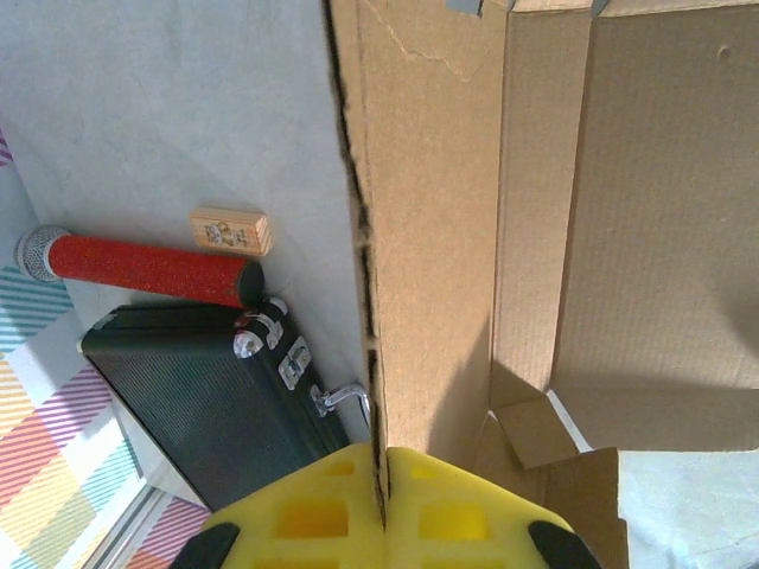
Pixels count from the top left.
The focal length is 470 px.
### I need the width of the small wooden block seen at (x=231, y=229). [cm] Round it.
That'd be about 3 cm.

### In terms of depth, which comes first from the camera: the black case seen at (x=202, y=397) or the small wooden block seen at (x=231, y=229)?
Pretty sure it's the small wooden block.

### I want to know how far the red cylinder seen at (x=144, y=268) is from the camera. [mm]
371 mm or so.

